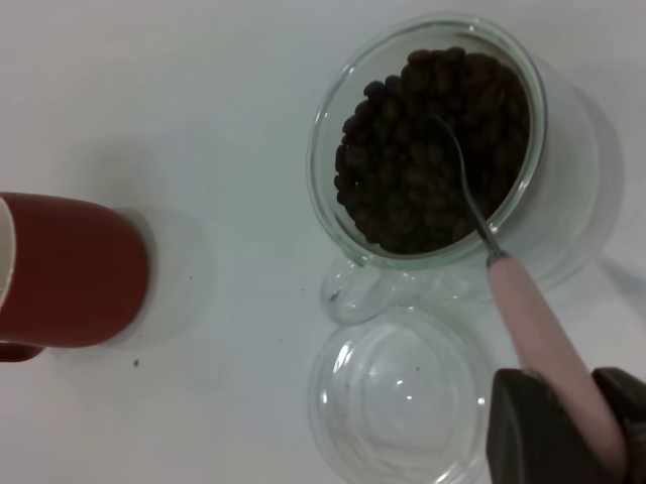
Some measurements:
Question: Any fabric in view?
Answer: Nope.

Question: Depth reading at the spot at pixel (283, 139) (mm)? No need to be exact.
Answer: Roughly 345 mm.

Question: Locate the beans and estimate the distance from the camera (mm).
Answer: (404, 171), 219 mm

Question: in the picture how much farther away the spot at pixel (145, 56) is than the spot at pixel (330, 30)
In mm, please. No need to be exact.
Answer: Roughly 89 mm.

